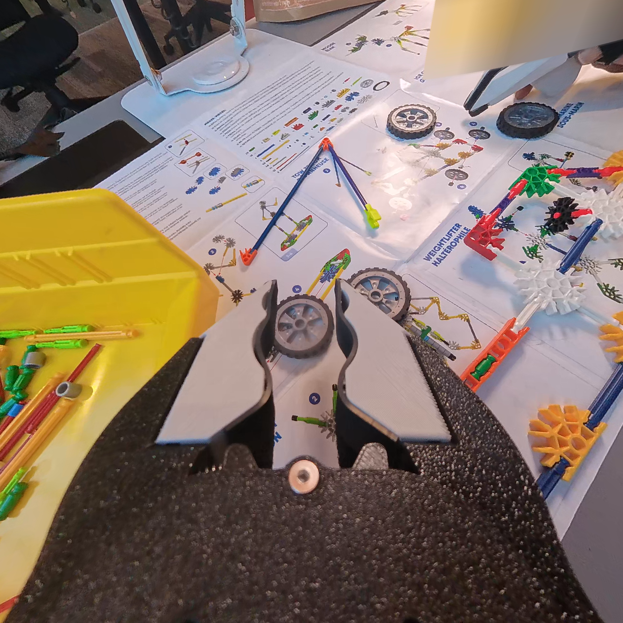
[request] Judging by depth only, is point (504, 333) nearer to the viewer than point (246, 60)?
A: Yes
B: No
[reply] A
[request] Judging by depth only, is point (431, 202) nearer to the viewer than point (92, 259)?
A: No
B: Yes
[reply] A
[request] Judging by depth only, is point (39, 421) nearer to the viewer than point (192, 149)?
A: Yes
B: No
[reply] A
